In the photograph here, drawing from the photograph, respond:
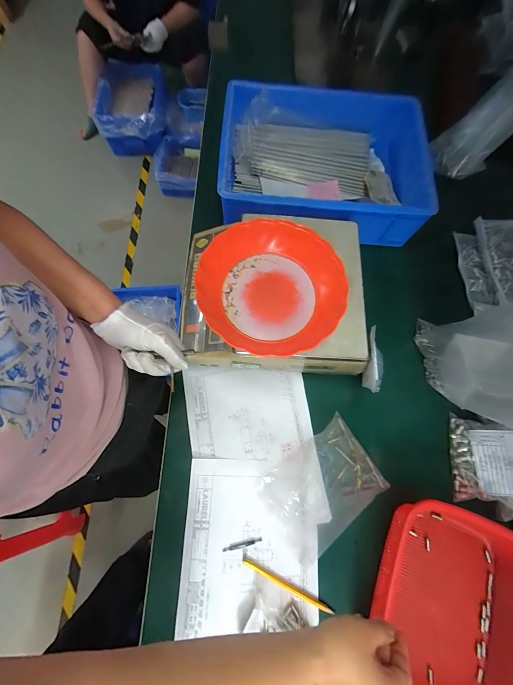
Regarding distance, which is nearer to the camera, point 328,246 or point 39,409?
point 39,409

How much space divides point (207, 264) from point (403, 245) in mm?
439

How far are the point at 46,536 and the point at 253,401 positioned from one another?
90.9 cm

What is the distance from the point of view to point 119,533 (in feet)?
3.290

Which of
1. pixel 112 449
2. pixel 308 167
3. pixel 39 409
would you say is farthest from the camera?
pixel 308 167

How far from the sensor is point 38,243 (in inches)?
12.23

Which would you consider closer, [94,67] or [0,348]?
[0,348]

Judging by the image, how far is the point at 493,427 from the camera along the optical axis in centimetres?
46.2

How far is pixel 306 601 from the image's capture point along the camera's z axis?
0.414 m

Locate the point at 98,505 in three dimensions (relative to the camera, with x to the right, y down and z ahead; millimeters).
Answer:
(-591, 607, 1037)

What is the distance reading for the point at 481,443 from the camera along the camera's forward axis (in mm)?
457

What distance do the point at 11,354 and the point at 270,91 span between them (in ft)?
2.044

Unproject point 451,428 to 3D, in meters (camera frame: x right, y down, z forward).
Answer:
(0.345, 0.151, 0.491)

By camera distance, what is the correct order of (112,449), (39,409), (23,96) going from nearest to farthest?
1. (39,409)
2. (112,449)
3. (23,96)

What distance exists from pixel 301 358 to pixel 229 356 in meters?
0.112

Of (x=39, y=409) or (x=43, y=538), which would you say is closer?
(x=39, y=409)

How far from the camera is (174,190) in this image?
4.085 ft

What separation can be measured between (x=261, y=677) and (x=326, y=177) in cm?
72.6

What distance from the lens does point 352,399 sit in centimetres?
52.2

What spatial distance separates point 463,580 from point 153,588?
0.468 meters

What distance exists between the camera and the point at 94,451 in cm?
37.0

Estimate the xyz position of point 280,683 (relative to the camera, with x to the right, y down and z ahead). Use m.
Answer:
(0.020, 0.282, 0.230)

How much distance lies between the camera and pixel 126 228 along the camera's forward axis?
1.322 metres
